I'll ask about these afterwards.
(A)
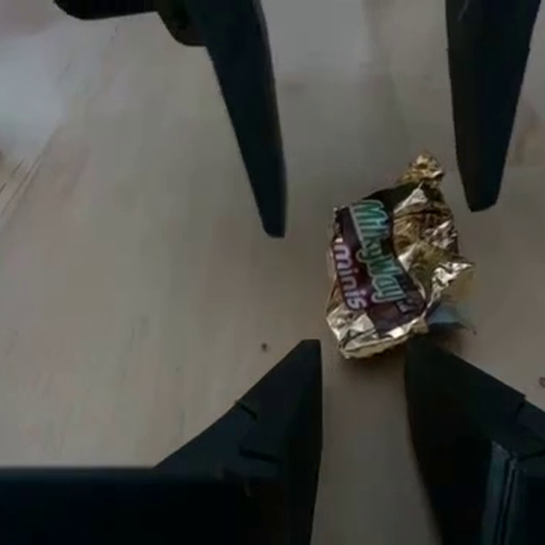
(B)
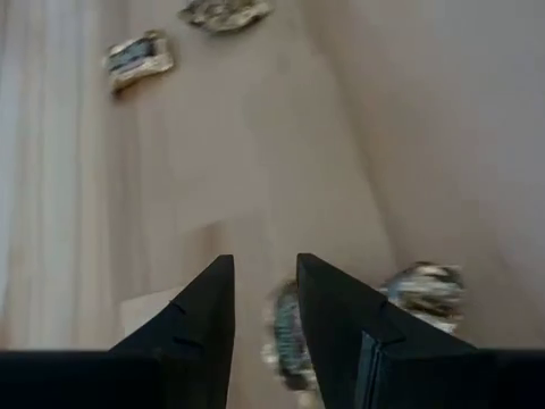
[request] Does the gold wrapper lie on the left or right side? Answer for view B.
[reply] left
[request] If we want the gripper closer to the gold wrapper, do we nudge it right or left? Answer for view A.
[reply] right
